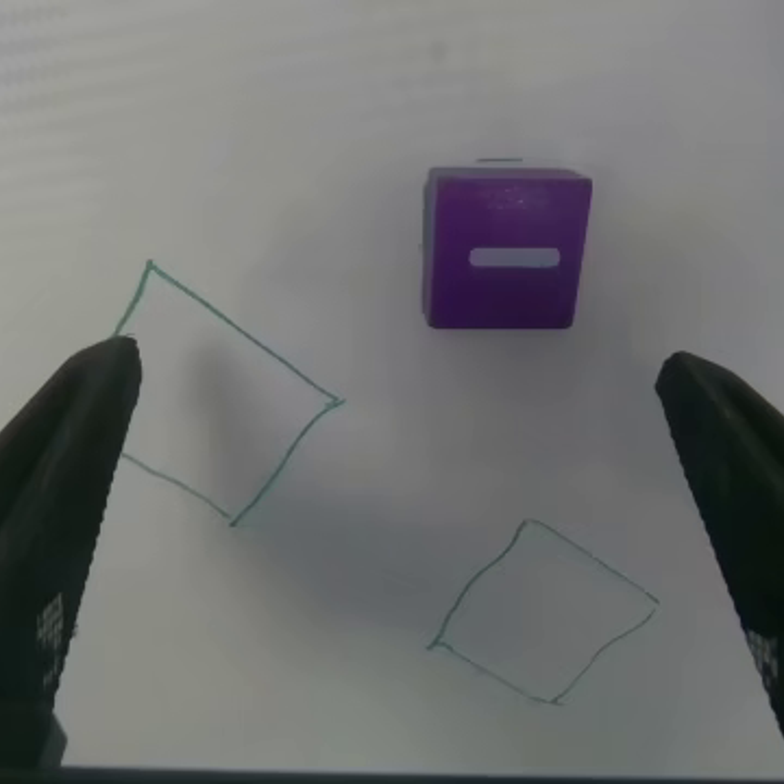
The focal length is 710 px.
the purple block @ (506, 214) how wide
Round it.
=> 3 centimeters
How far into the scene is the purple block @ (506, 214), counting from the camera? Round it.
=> 13 centimeters
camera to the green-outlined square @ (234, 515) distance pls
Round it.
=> 18 centimeters
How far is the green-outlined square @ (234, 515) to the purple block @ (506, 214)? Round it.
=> 10 centimeters
